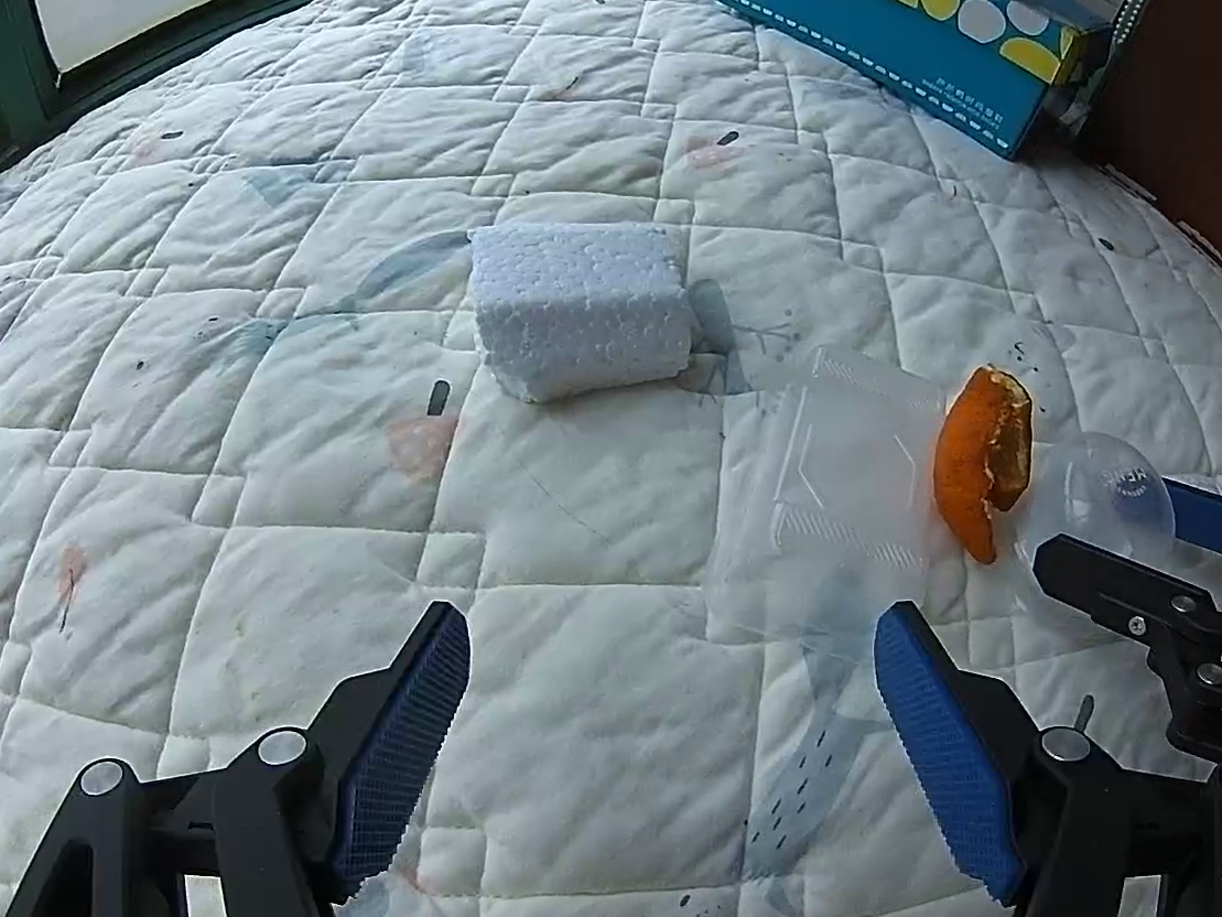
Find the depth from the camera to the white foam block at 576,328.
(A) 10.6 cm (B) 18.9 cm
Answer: (B)
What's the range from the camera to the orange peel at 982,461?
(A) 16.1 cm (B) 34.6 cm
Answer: (A)
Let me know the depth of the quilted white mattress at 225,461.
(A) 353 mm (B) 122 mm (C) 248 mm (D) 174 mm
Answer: (D)
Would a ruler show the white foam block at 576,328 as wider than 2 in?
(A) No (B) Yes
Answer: (B)
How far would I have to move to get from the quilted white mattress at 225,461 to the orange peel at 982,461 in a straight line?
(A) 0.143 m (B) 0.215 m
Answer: (B)
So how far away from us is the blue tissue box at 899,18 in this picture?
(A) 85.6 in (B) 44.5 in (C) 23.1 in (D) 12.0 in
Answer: (D)
